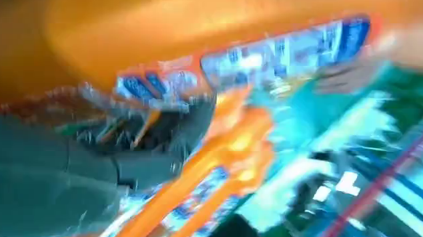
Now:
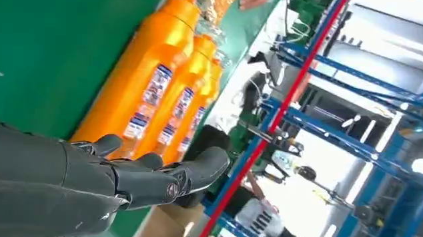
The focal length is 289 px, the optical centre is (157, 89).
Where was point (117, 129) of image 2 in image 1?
hidden
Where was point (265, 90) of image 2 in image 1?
[322, 196]
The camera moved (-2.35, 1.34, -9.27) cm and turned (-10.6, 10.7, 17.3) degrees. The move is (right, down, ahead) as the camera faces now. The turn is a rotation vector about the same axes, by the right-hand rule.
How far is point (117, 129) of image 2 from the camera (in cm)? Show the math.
In image 1: hidden, so can't triangulate
Depth by eye ≈ 34.1 cm
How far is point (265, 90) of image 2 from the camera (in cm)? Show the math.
In image 1: (322, 196)
Lens distortion: small
Without the rotation = (322, 196) rotated by (10.6, -10.7, -17.3) degrees = (267, 93)
Disparity in y = 93 - 90 = 3 px, too small to triangulate
Depth by eye ≈ 126.2 cm
